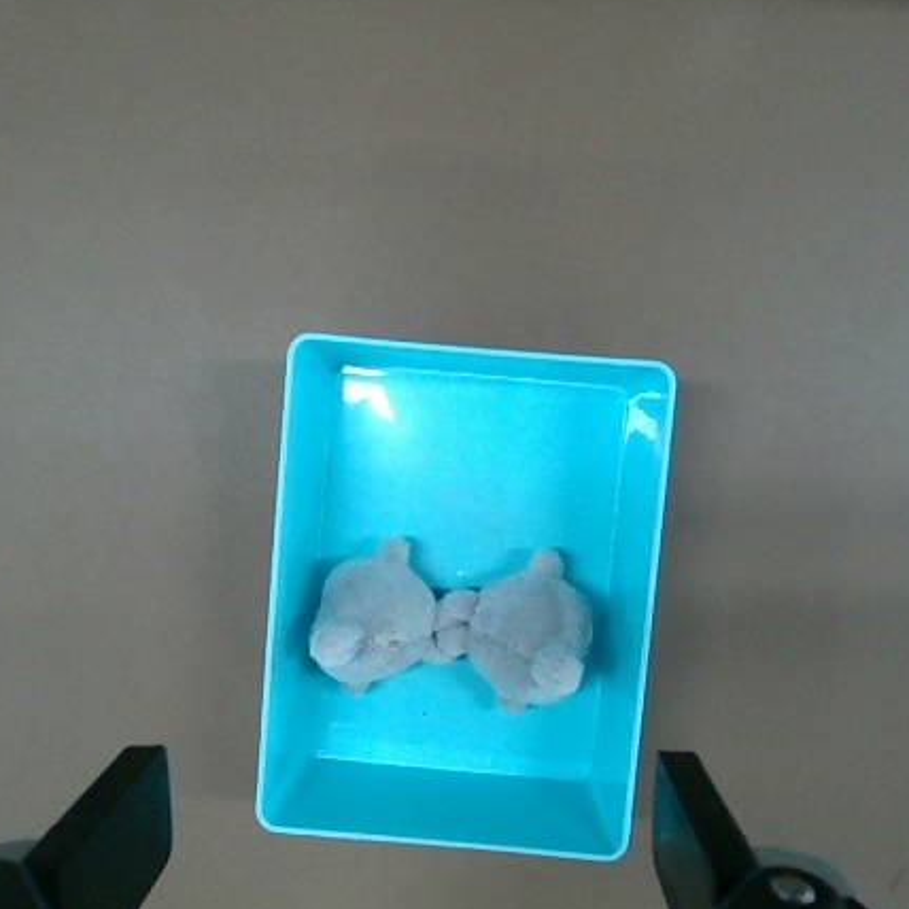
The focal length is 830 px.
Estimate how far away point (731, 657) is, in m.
0.624
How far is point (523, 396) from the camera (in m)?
0.612
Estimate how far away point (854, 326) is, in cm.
60.8
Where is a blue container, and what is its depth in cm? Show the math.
Position in the image: (296, 606)
Edge pixels: (270, 582), (655, 614)
Apparent size = √((655 − 270)² + (614 − 582)²) = 386 px
Actual size ≈ 24.6 cm
Distance from the camera = focal length × actual size ÷ apparent size = 830 × 24.6 ÷ 386 = 52.9 cm
